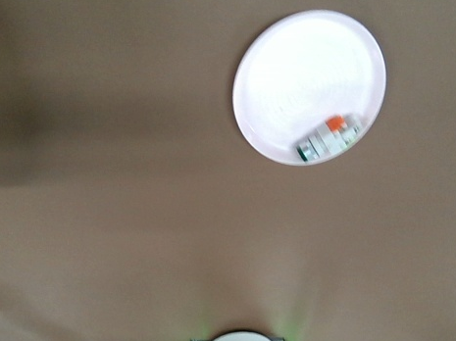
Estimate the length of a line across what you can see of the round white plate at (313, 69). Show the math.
Physical size ≈ 18.8 cm
Edge pixels: (233, 88), (384, 88)
Apparent size = 384 − 233 = 151 px
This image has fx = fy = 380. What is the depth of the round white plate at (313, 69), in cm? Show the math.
Depth = focal length × physical size ÷ apparent size = 380 × 18.8 ÷ 151 = 47.3 cm
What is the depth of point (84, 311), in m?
0.696
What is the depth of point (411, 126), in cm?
51.0
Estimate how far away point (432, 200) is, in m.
0.581
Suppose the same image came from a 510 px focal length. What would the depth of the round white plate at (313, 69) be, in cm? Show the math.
Depth = focal length × physical size ÷ apparent size = 510 × 18.8 ÷ 151 = 63.5 cm
